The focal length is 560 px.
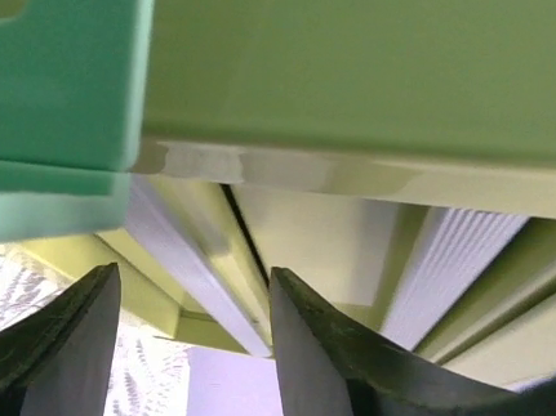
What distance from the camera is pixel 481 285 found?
0.457 ft

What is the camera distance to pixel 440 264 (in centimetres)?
12.6

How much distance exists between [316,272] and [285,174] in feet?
0.476

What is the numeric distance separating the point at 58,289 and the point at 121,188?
17.3 cm

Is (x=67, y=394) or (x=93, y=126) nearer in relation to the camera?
(x=93, y=126)

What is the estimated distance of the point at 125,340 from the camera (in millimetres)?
289

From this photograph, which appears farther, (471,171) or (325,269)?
(325,269)

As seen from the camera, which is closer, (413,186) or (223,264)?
(413,186)

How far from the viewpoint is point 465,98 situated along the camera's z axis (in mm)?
67

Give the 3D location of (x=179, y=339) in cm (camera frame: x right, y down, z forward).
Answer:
(-5.8, 7.7, 32.1)

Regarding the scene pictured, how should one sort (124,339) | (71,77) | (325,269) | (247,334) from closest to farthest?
(71,77), (325,269), (247,334), (124,339)

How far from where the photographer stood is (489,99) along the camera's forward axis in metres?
0.067

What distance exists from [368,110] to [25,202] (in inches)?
1.59

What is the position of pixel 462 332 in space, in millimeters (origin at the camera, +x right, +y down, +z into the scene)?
(48, 33, 154)

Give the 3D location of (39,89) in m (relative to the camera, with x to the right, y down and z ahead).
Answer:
(-0.025, -0.013, 0.055)

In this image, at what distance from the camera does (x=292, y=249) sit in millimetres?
197

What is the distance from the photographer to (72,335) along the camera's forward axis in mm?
89

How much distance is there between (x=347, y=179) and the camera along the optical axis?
7.3 cm

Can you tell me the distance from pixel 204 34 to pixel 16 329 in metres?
0.061

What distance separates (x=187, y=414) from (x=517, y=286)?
1.312 feet

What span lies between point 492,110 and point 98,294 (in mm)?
83

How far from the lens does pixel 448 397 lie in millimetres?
67

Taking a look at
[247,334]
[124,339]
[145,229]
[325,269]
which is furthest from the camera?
[124,339]
